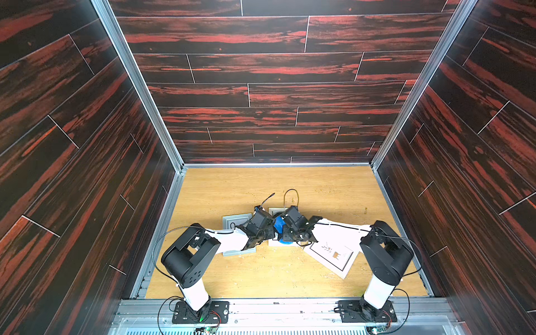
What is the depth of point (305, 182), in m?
1.151
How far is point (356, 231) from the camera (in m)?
0.531
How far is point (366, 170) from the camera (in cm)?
121.2
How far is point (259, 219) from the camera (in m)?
0.741
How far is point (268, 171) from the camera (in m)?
1.208
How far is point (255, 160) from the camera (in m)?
1.248
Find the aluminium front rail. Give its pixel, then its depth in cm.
(244, 315), 74.8 cm
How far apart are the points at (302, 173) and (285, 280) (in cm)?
60.1
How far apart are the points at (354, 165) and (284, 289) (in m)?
0.827
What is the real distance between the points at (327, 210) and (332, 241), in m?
0.447
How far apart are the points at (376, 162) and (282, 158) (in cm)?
56.1
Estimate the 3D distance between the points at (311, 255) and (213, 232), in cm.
50.1
